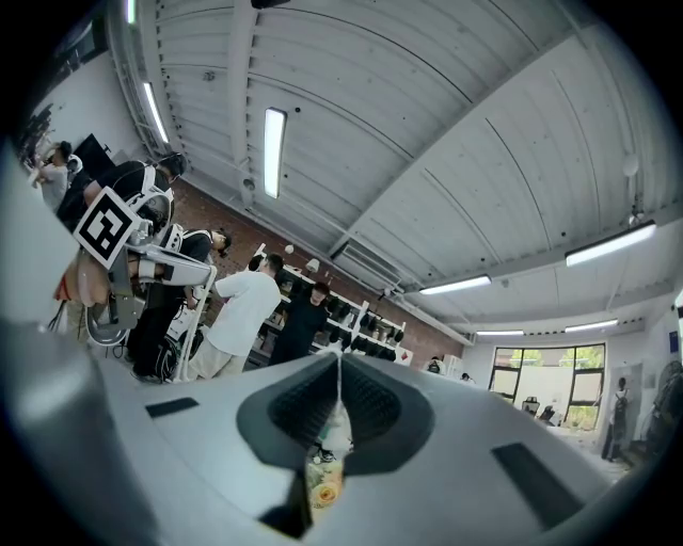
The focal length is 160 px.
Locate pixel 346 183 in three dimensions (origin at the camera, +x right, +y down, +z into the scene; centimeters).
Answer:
(4.3, -119.1, 197.2)

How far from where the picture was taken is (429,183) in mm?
1504

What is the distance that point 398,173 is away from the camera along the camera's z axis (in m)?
1.559

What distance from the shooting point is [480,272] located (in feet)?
7.231

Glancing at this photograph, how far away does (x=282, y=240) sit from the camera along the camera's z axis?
3.266 m

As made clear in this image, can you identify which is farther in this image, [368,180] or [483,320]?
[483,320]

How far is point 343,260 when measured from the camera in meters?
3.244

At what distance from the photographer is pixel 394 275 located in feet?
10.441

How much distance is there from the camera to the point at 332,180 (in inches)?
78.93

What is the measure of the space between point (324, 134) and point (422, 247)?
6.885 ft

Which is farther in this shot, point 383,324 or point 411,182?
point 383,324

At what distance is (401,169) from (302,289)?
7.065ft

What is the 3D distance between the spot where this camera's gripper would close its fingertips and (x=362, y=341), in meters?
2.954

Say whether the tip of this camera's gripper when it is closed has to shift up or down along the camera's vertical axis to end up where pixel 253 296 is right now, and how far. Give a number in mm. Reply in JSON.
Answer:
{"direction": "down", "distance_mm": 130}

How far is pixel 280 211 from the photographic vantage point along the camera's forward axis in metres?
3.142

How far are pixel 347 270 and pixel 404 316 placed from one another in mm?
2068

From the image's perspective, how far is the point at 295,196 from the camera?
2.573m

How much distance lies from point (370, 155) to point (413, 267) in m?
2.191

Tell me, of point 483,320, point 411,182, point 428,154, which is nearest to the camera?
point 428,154

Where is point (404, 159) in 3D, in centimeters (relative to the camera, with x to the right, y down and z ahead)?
(63.0, -117.0, 139.0)

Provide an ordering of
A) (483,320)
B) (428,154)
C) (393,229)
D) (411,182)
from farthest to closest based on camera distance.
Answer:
(483,320) > (393,229) > (411,182) > (428,154)

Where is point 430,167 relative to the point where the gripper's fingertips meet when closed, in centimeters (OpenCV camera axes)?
(88.9, -112.7, 124.0)

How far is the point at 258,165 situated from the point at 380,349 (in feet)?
12.697

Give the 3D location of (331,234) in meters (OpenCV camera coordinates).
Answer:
(-0.233, -0.804, 3.177)

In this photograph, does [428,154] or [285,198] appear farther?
[285,198]

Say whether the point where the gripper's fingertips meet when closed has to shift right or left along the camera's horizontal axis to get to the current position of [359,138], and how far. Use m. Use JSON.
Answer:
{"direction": "right", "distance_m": 0.171}

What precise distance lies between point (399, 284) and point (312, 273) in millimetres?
2131
